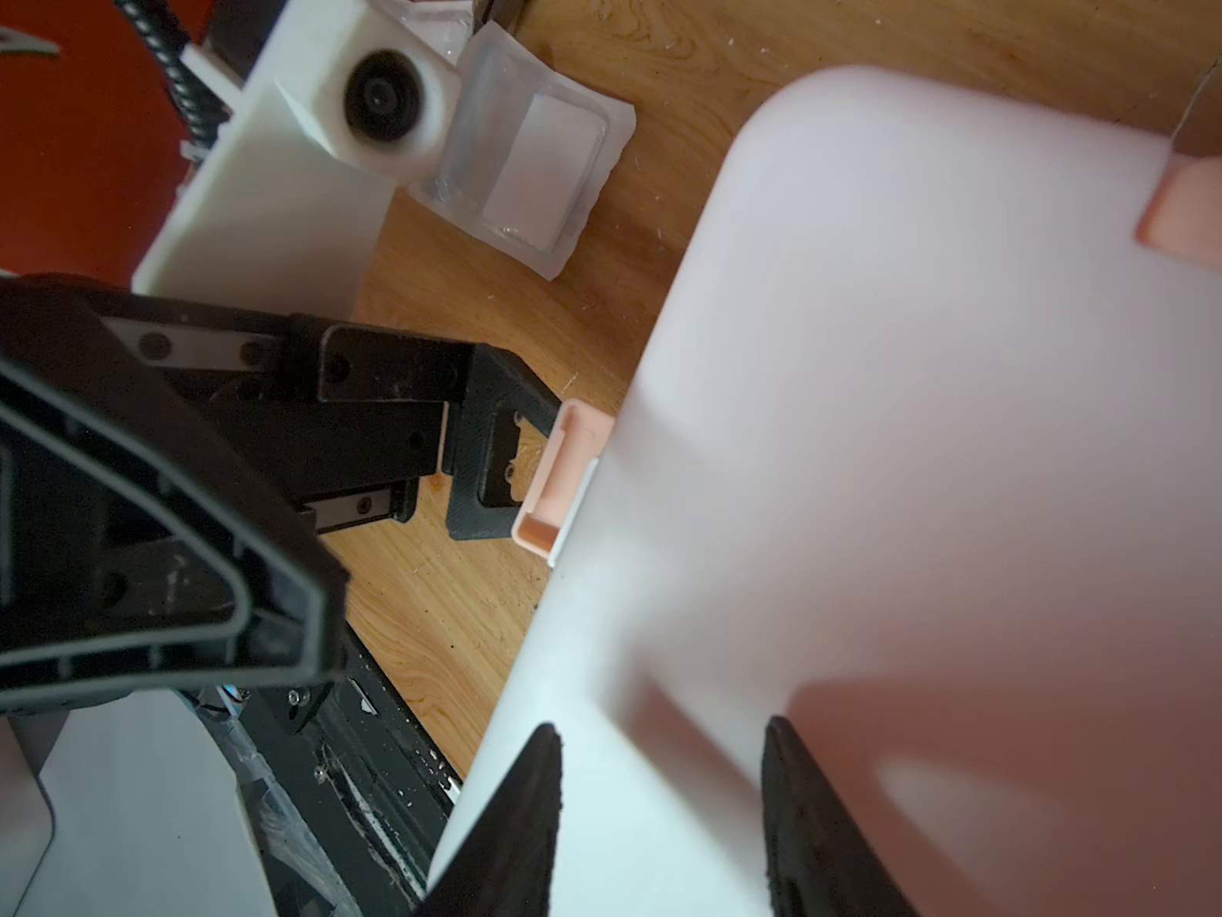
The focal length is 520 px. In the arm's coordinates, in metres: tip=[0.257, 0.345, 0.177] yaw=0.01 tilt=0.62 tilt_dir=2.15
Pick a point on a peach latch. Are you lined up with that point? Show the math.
Peach latch: pixel (561, 475)
Going straight down, the gripper lands at: (684, 727)
Gap right in the picture ≈ -0.047 m
Gap up in the picture ≈ 0.047 m
Picture right, in the arm's axes = (cos(yaw), sin(yaw)) = (cos(0.01), sin(0.01)) = (1.000, 0.010)
Picture up, in the arm's axes = (-sin(yaw), cos(yaw)) = (-0.010, 1.000)
Move = gap right * picture right + gap up * picture up = -0.047 * (1.000, 0.010) + 0.047 * (-0.010, 1.000) = (-0.047, 0.047) m
Target = tip + move = (0.257, 0.345) + (-0.047, 0.047) = (0.210, 0.392) m
Length of the move = sqrt((-0.047)^2 + 0.047^2) = 0.066 m
Lined up (within 0.02 m)? 0.066 >= 0.02, so no
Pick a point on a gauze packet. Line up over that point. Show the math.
Gauze packet: pixel (535, 173)
Going straight down, the gripper lands at: (684, 727)
Gap right in the picture ≈ -0.143 m
Gap up in the picture ≈ 0.211 m
Picture right, in the arm's axes = (cos(yaw), sin(yaw)) = (cos(0.01), sin(0.01)) = (1.000, 0.010)
Picture up, in the arm's axes = (-sin(yaw), cos(yaw)) = (-0.010, 1.000)
Move = gap right * picture right + gap up * picture up = -0.143 * (1.000, 0.010) + 0.211 * (-0.010, 1.000) = (-0.145, 0.210) m
Target = tip + move = (0.257, 0.345) + (-0.145, 0.210) = (0.112, 0.555) m
Length of the move = sqrt((-0.145)^2 + 0.210^2) = 0.255 m
Already lined up (within 0.02 m)? 0.255 >= 0.02, so no
